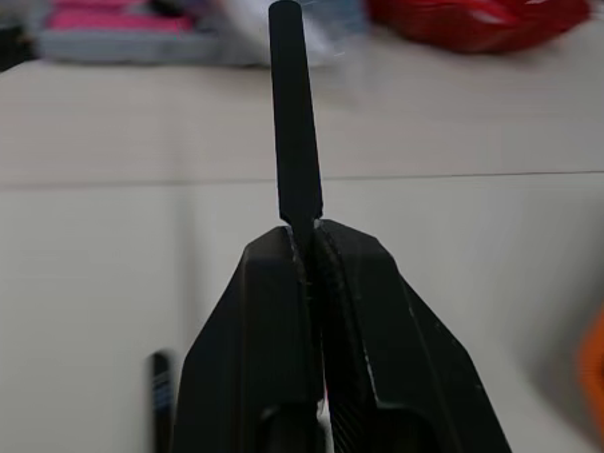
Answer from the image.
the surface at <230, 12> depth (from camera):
0.292 metres.
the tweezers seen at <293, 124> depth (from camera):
0.106 metres.
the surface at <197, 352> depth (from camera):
0.068 metres.
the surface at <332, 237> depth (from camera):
0.083 metres.
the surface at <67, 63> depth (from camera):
0.312 metres.
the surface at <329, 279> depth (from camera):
0.076 metres.
